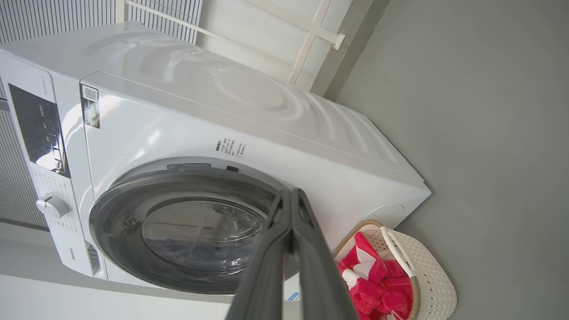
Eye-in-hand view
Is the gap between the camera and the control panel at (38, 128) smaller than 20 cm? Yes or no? No
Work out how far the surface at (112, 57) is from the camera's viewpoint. 39.6 cm
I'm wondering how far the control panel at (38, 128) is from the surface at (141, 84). 18.1 cm
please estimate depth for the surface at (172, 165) 37.2 cm
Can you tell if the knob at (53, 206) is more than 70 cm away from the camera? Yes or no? No
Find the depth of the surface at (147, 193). 37.7 cm
